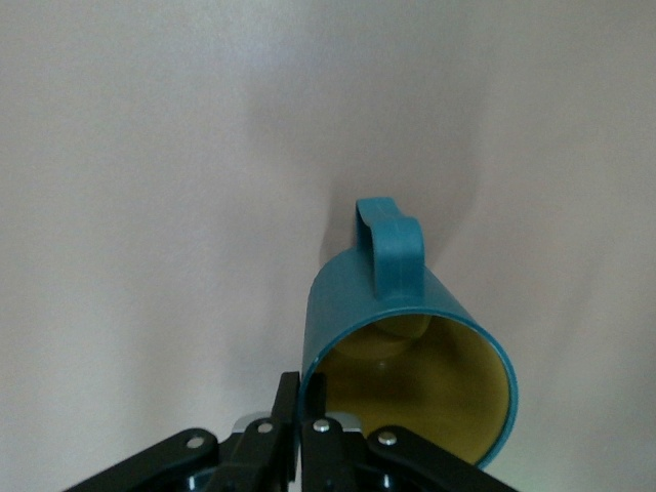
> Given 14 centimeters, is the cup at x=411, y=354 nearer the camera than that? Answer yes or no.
No
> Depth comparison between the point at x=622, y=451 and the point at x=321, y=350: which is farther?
The point at x=622, y=451
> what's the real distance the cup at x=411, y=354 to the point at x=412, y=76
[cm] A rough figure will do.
16 centimeters
